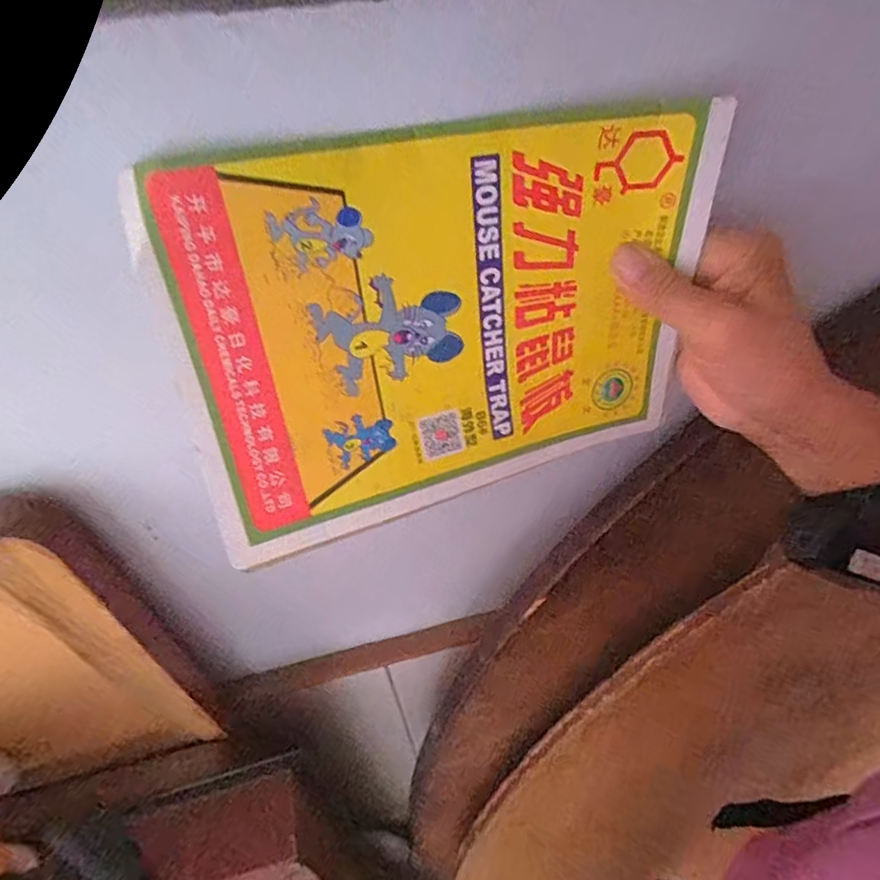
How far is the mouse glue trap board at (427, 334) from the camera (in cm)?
25.4
